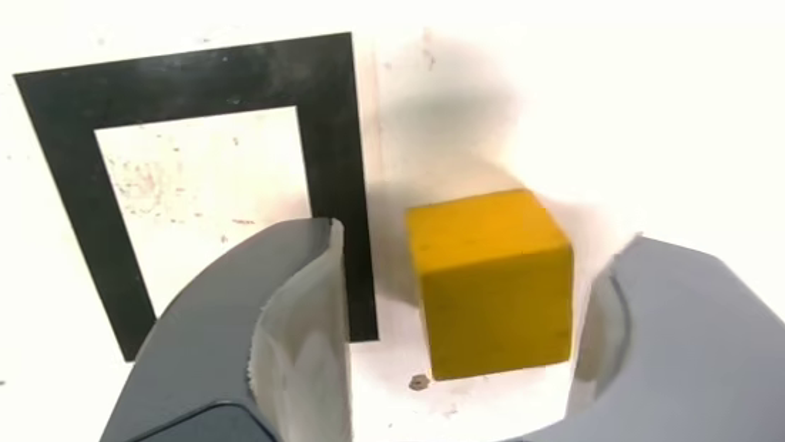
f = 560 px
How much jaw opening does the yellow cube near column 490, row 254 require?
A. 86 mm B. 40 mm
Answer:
B
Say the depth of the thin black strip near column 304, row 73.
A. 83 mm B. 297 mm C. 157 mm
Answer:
C
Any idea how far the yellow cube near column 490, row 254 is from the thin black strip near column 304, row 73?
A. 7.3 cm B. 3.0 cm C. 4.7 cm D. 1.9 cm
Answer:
A
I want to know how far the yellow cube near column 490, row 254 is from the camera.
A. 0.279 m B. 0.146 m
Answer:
B
